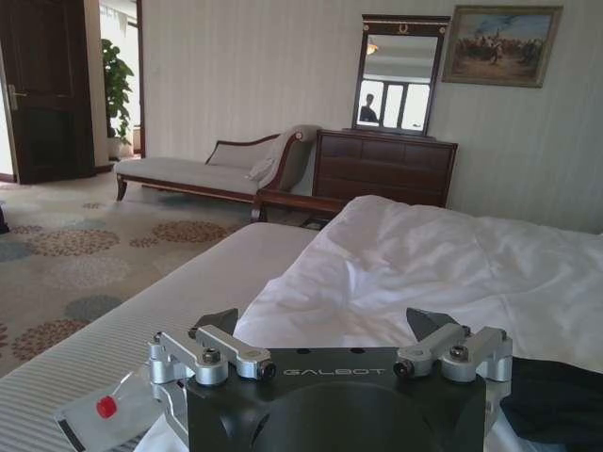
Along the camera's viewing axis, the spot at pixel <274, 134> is 146 in out.
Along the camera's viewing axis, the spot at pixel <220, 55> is 143 in out.
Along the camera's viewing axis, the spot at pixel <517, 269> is 39 in out.
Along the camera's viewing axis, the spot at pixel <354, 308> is 30 in out.
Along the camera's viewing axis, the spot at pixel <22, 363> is 55 in out.
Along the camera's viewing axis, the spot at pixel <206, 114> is 151 in out.
